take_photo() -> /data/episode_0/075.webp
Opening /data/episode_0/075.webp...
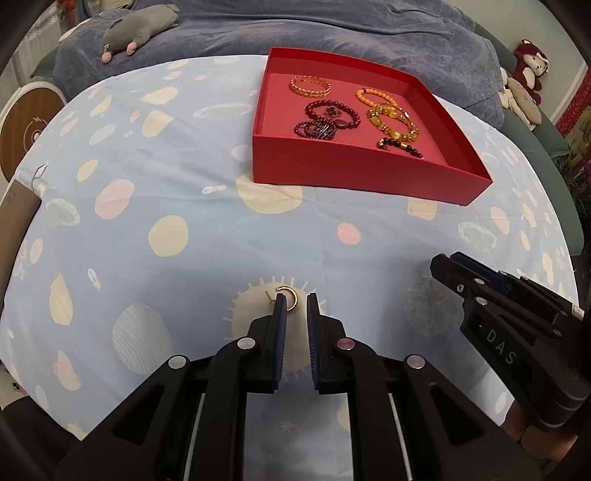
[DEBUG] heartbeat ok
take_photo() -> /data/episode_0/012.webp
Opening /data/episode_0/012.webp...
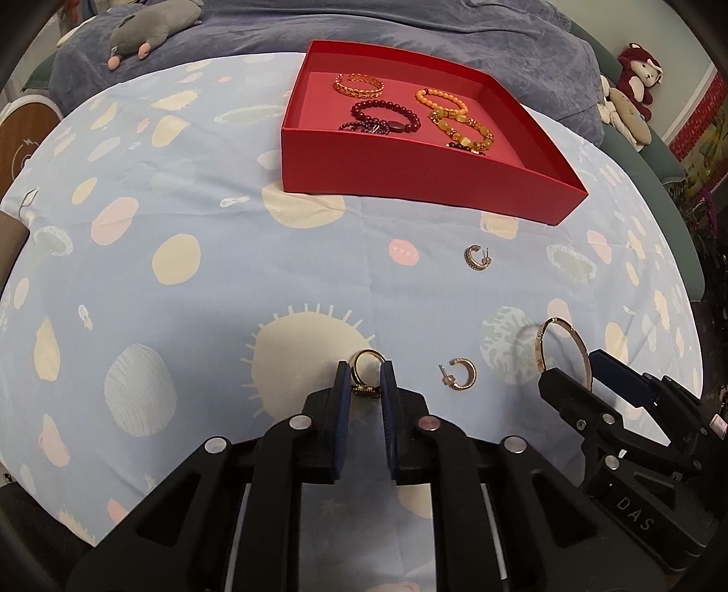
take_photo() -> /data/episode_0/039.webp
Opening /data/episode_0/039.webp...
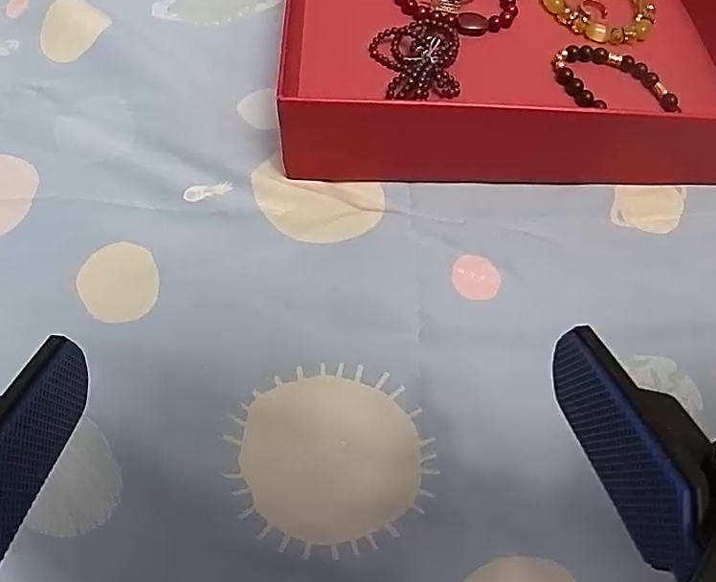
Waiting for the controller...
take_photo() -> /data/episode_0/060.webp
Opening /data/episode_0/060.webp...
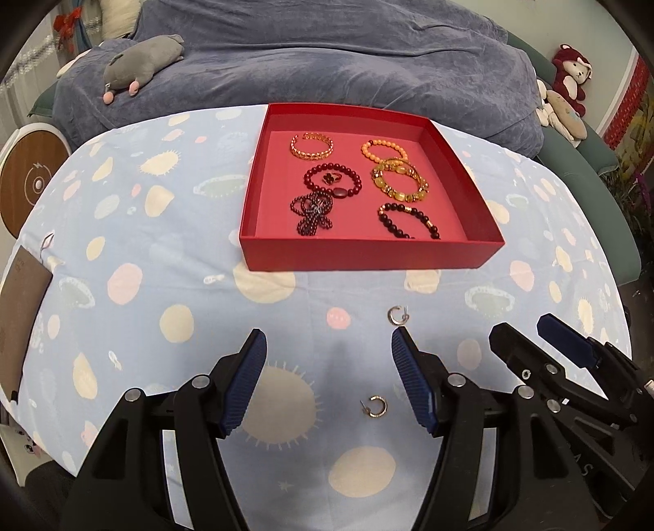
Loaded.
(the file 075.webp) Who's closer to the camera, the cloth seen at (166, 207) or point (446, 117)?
The cloth seen at (166, 207).
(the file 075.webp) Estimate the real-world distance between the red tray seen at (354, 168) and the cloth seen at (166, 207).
The distance is about 153 millimetres.
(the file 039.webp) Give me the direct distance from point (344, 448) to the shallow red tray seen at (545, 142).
134 millimetres or so.
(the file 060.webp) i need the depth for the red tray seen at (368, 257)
The camera is 204 millimetres from the red tray seen at (368, 257).
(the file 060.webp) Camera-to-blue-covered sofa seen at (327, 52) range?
It's 735 millimetres away.
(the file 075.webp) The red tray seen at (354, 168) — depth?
About 166 millimetres from the camera.
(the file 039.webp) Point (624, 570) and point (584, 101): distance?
Just about 205 millimetres.
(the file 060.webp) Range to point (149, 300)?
About 186 millimetres from the camera.
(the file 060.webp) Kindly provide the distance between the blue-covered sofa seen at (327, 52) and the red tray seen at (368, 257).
I'd say 992 millimetres.
